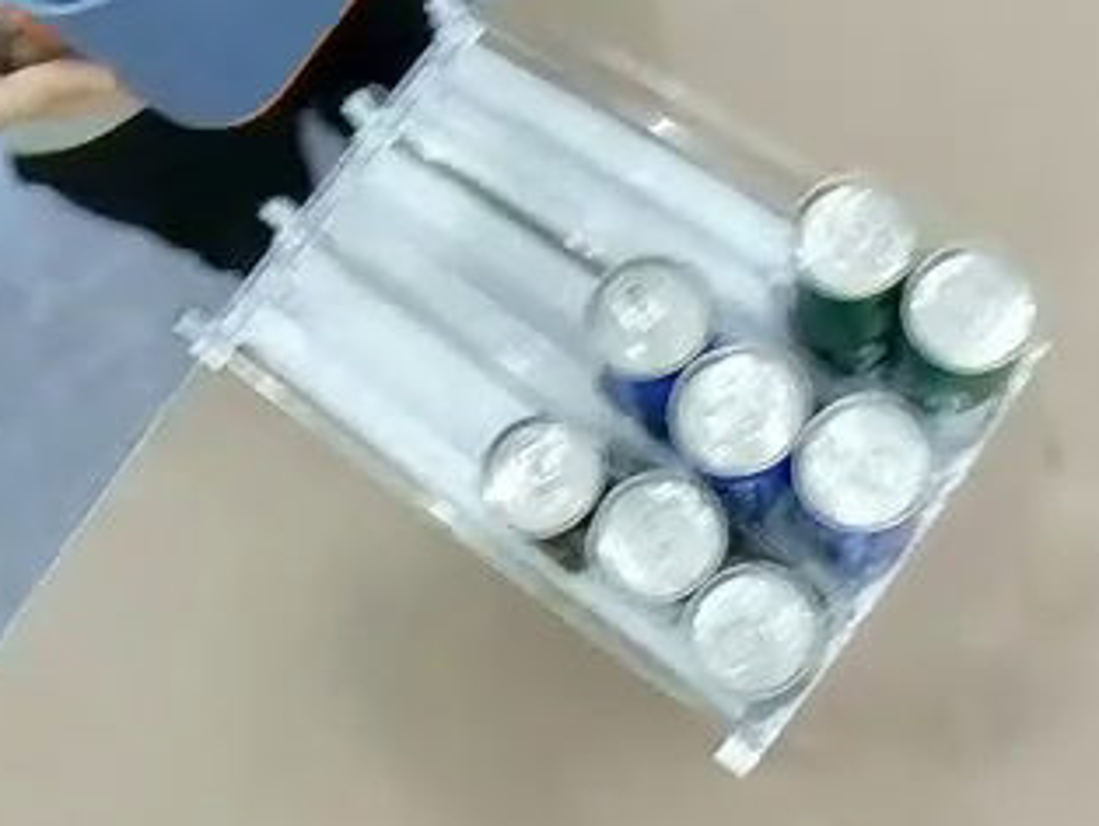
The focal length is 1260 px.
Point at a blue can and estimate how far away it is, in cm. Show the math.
Location: (743, 400)
Edge pixels: (716, 487), (760, 343)
Apparent size = √((760 − 716)² + (487 − 343)²) = 151 px
Actual size ≈ 5.8 cm
Depth = focal length × actual size ÷ apparent size = 1260 × 5.8 ÷ 151 = 48.4 cm
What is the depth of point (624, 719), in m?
0.60
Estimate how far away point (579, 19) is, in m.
0.68
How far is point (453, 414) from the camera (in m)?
0.65
